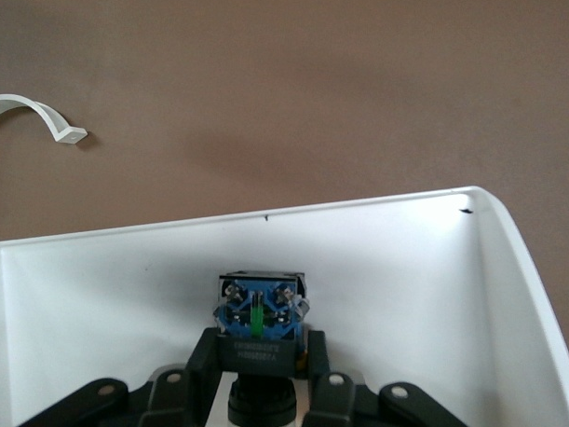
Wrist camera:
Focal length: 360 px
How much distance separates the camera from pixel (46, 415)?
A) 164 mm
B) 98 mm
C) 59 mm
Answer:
B)
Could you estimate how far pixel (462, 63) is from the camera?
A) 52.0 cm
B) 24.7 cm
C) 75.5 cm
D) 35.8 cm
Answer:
D)
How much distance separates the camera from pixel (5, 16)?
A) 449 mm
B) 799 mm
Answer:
A)
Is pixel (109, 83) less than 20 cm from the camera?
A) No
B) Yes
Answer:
A)
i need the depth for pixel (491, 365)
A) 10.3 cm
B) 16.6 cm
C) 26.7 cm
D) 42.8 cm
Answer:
B)
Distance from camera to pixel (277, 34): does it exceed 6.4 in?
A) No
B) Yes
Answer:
B)
